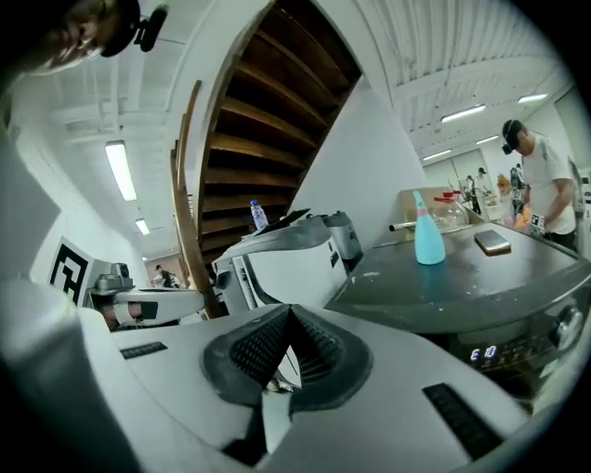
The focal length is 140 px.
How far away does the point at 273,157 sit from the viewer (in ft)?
4.035

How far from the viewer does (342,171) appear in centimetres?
145.9

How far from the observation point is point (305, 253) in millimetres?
529

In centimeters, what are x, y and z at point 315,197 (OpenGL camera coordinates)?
(25.5, 49.8, -172.7)

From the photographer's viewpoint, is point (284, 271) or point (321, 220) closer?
point (284, 271)

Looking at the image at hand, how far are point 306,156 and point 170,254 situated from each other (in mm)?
5517

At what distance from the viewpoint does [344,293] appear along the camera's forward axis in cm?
33.8

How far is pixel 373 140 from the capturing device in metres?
1.189

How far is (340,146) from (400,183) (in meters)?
0.773

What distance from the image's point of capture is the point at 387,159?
117.8 cm

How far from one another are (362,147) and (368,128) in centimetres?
22.5

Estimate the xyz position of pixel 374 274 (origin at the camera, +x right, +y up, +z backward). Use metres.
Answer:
(0.235, -0.113, -0.374)

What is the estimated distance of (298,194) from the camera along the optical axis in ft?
6.051

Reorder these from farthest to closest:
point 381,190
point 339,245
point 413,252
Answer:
1. point 381,190
2. point 339,245
3. point 413,252

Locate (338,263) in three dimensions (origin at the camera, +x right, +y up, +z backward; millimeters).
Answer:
(226, -142, -708)

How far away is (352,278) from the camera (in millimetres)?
407

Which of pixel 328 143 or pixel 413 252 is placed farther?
pixel 328 143

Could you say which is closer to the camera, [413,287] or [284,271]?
[413,287]

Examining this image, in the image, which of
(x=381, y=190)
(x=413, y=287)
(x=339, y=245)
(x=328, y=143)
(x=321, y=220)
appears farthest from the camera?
(x=328, y=143)

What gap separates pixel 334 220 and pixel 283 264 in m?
0.811

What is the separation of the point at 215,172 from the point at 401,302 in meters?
1.344

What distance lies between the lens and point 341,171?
4.801 feet

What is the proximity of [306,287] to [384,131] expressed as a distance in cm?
167.6
